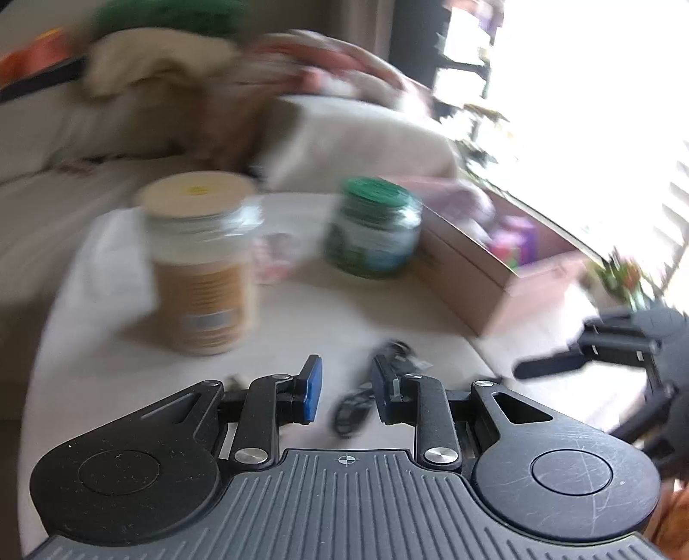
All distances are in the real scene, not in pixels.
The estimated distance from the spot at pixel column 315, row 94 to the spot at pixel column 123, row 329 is 48.6 cm.
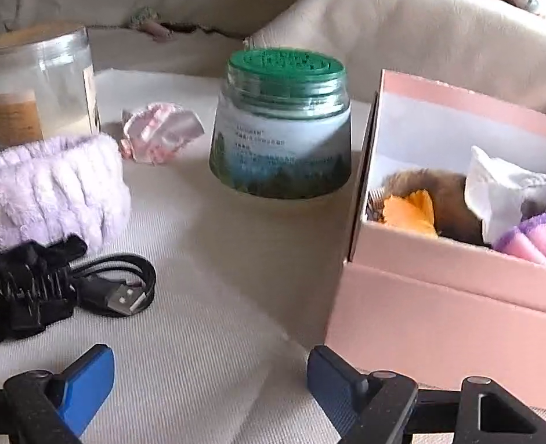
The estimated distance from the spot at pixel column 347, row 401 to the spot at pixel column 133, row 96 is 37.9 cm.
